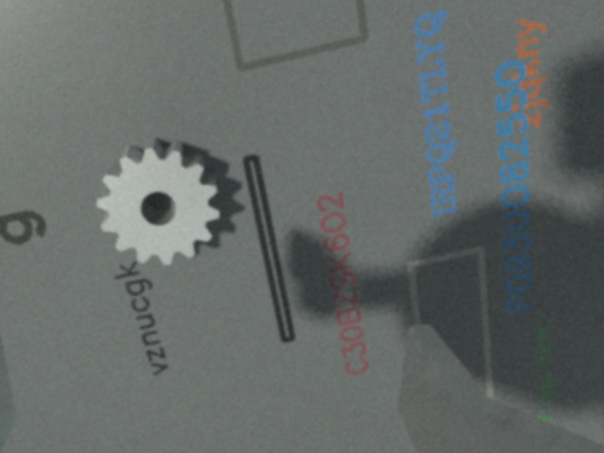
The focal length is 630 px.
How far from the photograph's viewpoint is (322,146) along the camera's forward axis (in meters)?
0.235

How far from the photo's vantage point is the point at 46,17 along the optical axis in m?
0.205

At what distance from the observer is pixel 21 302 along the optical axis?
23.7 centimetres

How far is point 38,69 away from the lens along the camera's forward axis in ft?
0.688

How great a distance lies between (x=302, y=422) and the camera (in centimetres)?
27.5

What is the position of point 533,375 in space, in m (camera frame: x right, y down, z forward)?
(0.098, 0.065, 0.283)

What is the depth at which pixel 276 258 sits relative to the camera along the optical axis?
247mm

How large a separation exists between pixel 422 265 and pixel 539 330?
0.061 metres

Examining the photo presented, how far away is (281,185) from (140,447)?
0.437 feet

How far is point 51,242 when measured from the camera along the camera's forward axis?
231 millimetres

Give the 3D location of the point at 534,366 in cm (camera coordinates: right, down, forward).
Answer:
(9.8, 6.0, 28.2)

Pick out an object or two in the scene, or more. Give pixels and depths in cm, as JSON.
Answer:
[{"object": "gear", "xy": [150, 220], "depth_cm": 21.9}]

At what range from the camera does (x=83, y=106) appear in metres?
0.216
